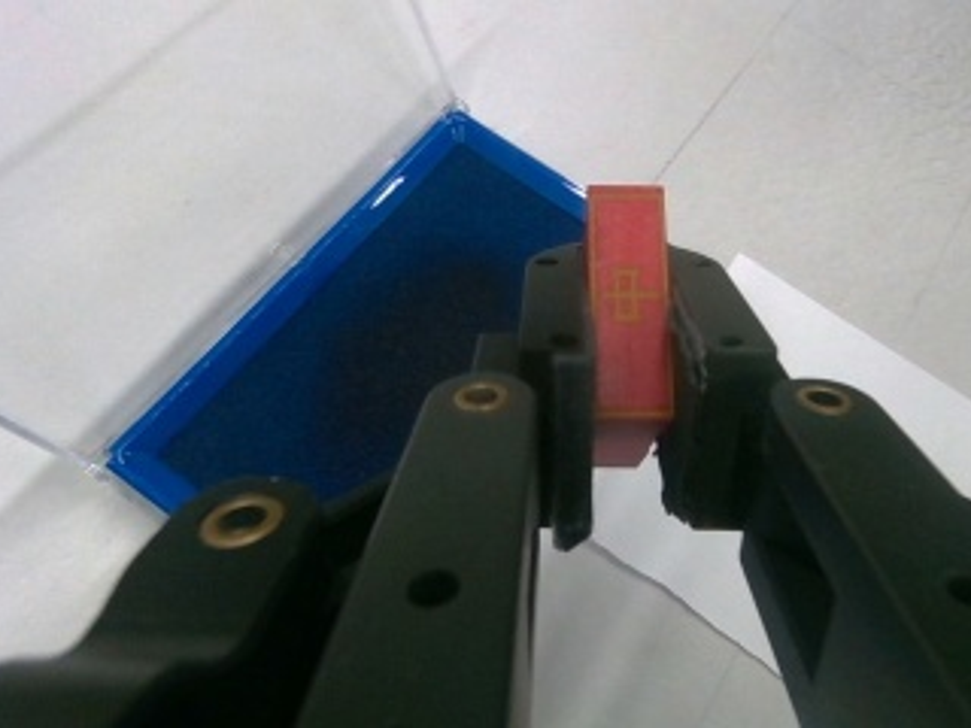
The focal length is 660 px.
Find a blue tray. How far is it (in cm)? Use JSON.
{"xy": [289, 407], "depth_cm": 16.1}
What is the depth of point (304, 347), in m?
0.167
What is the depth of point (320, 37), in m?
0.220
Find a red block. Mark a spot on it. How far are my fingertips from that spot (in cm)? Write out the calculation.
Where the fingertips would meet: at (599, 335), depth ≈ 10.8 cm
Red block: at (626, 204), depth ≈ 10.6 cm
Forward = object depth - fingertip depth = 10.6 - 10.8 = -0.2 cm
Right of the fingertips ≈ 0.4 cm
Down from the fingertips ≈ -2.1 cm
Distance = √(forward² + right² + down²) = √((-0.2)² + 0.4² + (-2.1)²) = 2.1 cm
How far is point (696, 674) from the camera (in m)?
0.163
